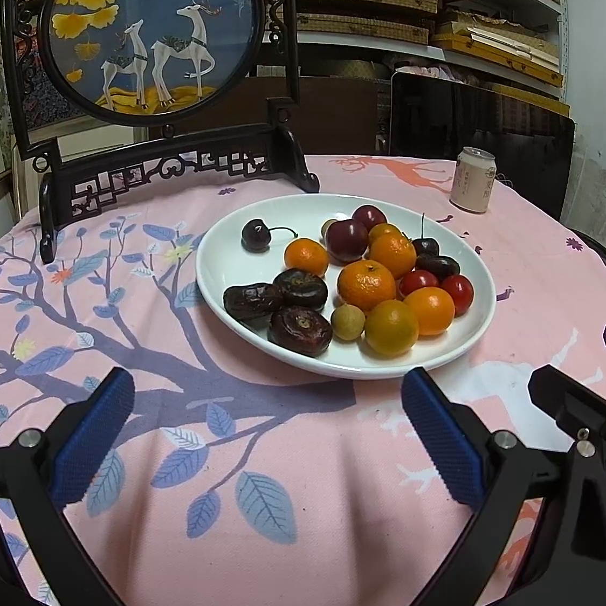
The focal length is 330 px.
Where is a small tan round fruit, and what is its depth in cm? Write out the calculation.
Position in the image: (348, 320)
Edge pixels: (343, 339), (352, 305)
Size in the image = sqrt((352 - 343)**2 + (339 - 305)**2) = 35 px
Real size ~ 2.4 cm
Depth = focal length * real size / size in the image = 330 * 2.4 / 35 = 22.6 cm
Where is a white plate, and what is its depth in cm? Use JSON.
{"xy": [222, 264], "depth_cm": 28.8}
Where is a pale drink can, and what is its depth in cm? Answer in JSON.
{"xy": [477, 167], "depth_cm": 39.1}
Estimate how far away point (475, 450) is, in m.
0.063
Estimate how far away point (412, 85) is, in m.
0.932
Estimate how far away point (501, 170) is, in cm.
113.1
